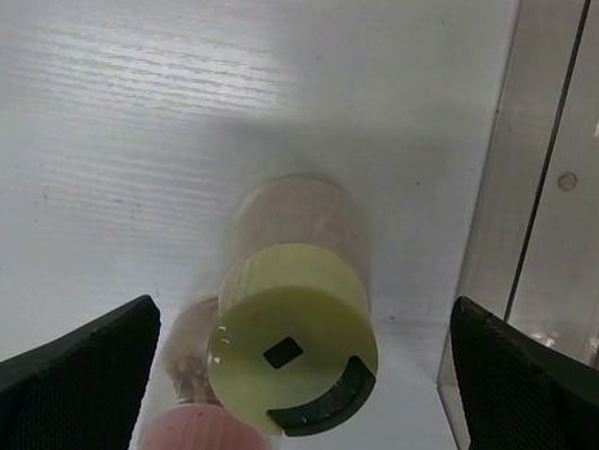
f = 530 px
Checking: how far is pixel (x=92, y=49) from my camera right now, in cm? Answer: 22.0
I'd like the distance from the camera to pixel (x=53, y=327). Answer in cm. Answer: 25.5
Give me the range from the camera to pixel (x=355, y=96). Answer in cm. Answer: 22.4
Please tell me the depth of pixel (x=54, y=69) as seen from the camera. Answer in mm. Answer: 223
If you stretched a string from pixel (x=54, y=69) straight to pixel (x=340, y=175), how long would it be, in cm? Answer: 12.5
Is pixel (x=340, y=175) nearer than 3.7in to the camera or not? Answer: No
